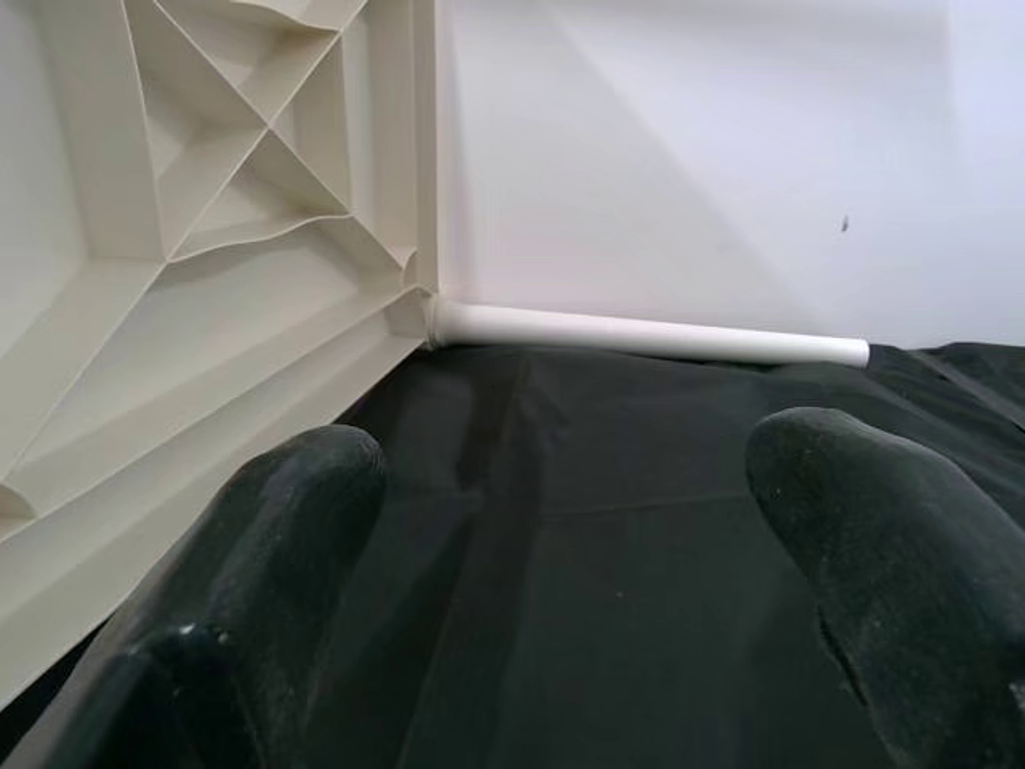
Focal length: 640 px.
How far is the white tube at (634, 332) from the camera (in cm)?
53.5
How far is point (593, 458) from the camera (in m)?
0.353
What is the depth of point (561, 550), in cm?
27.0
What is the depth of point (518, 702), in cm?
19.4
